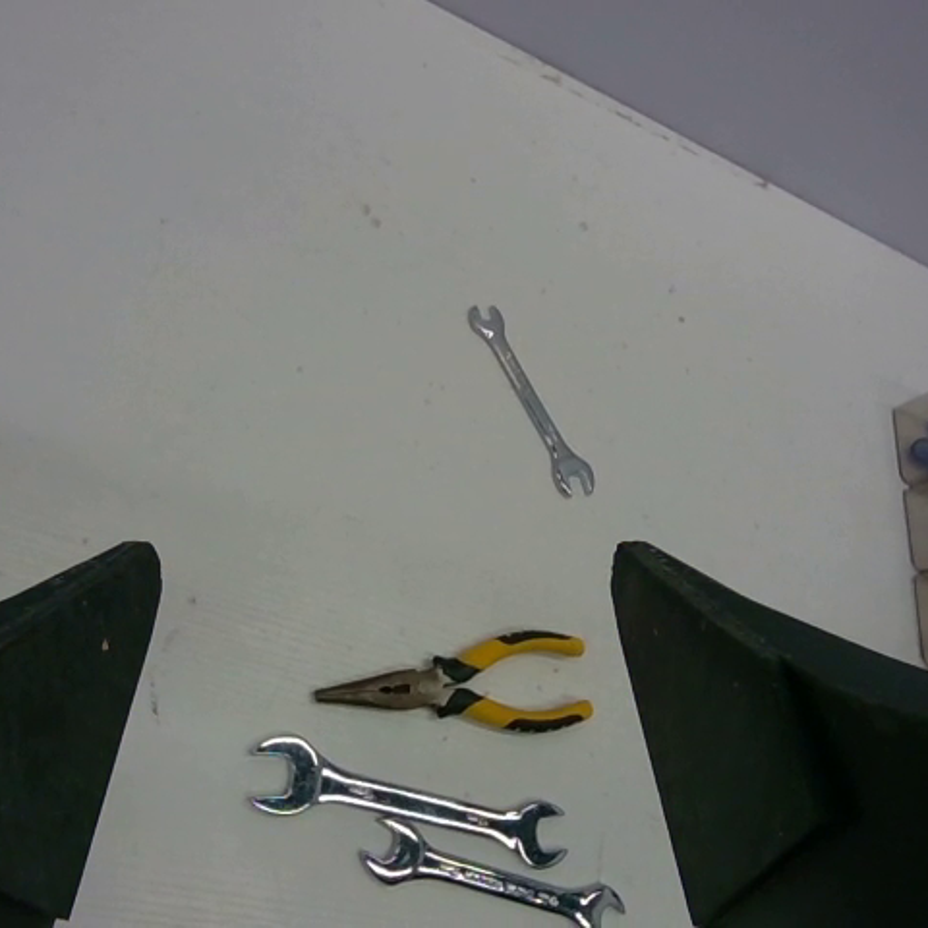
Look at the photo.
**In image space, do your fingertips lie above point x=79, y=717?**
Yes.

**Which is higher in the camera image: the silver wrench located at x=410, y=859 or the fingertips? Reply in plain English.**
The fingertips are higher in the camera image.

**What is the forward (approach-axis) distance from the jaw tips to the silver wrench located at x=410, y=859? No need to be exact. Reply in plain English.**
The silver wrench located at x=410, y=859: 10mm.

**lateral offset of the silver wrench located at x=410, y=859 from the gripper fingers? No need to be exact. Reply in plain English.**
5mm to the right, approximately.

